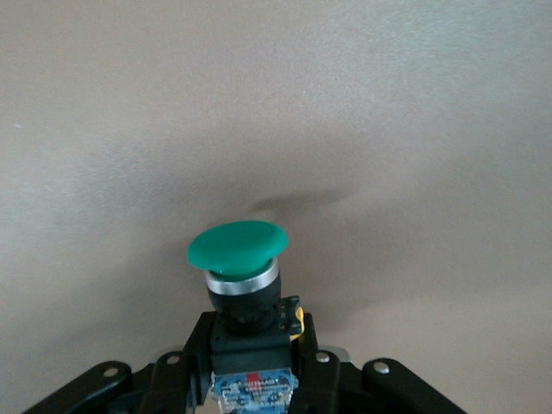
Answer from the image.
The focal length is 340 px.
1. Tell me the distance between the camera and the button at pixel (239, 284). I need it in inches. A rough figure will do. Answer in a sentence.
The depth at the button at pixel (239, 284) is 5 inches.
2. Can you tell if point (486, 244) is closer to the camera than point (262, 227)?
no
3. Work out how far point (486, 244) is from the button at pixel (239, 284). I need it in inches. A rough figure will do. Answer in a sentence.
The distance of point (486, 244) from the button at pixel (239, 284) is about 5 inches.
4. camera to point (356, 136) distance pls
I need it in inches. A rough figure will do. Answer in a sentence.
Point (356, 136) lies at roughly 6 inches from the camera.
